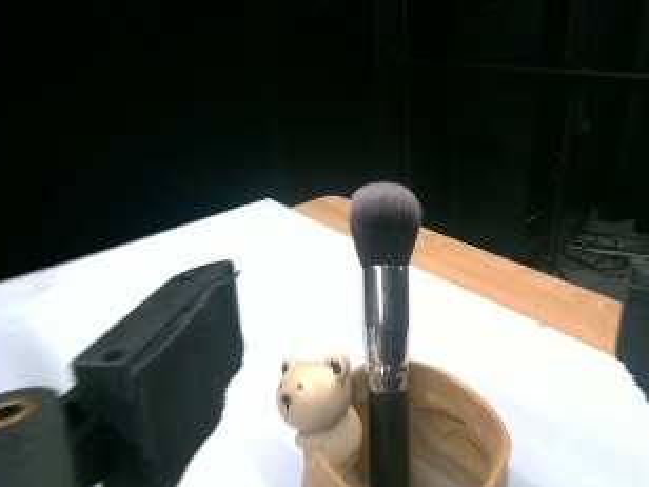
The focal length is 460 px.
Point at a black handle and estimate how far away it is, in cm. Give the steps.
Location: (388, 405)
Opposite edges: (369, 449), (407, 448)
Size in the image = √((407 - 369)² + (449 - 448)²) = 38 px
True size ≈ 1.4 cm
Depth = focal length · true size / size in the image = 460 · 1.4 / 38 = 16.9 cm
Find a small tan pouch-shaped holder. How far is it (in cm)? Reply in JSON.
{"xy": [460, 443], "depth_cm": 20.0}
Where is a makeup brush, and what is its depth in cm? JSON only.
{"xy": [386, 209], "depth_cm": 18.8}
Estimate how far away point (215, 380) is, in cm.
7.9
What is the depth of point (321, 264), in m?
0.446
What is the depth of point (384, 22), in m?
1.245
